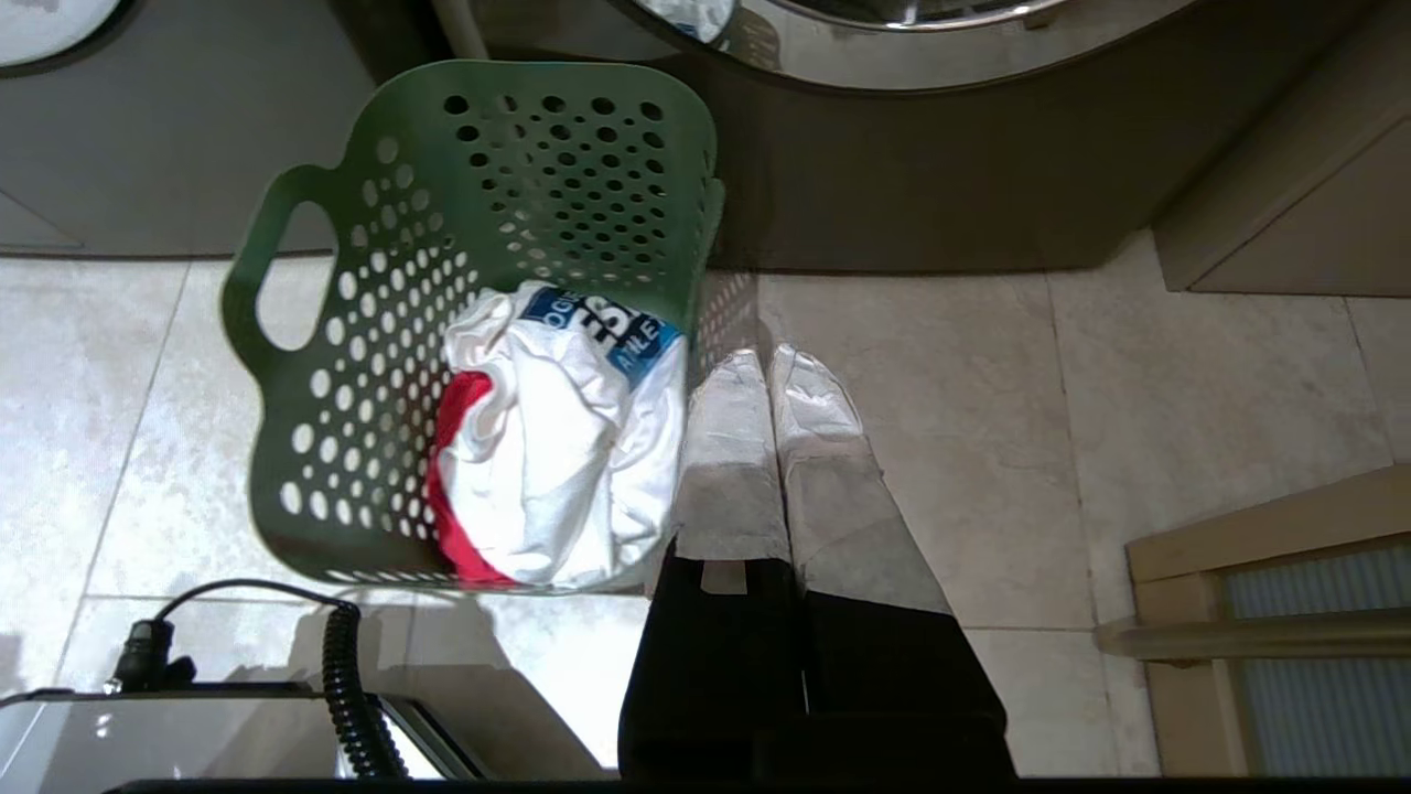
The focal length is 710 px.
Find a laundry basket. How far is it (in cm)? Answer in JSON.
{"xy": [526, 169], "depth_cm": 62.4}
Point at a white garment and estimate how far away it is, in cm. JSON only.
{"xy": [556, 461], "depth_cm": 57.8}
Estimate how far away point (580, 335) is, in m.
0.621
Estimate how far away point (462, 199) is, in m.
0.633
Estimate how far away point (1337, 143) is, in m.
0.577
